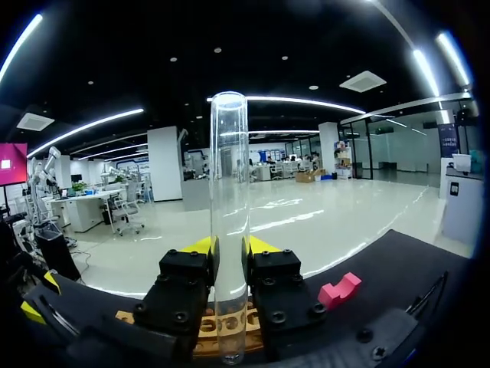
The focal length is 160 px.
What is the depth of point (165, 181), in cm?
464.8
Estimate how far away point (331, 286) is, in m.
0.208
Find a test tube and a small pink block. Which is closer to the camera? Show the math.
Test tube: pixel (228, 172), depth ≈ 8.4 cm
Small pink block: pixel (332, 295), depth ≈ 18.4 cm
Comparison: 8.4 < 18.4
Answer: test tube
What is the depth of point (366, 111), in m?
4.015
